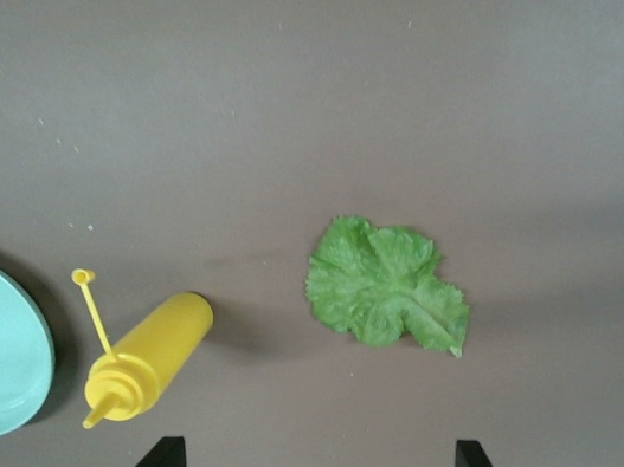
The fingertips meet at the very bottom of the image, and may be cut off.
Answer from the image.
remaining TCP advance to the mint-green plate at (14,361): 28.7 cm
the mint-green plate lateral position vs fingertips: left: 32.6 cm
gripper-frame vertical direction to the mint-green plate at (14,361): down
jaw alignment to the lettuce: right: 2.8 cm; up: 2.7 cm
